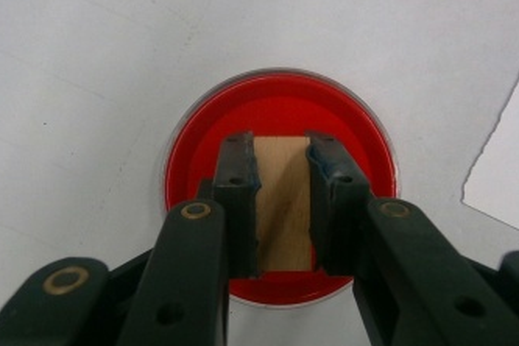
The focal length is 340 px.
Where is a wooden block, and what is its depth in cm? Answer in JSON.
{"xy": [284, 206], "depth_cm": 9.2}
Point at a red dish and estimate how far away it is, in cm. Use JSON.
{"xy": [281, 112], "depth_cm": 11.0}
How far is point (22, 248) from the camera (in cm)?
12.6
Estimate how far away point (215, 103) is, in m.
0.11
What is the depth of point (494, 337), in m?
0.04
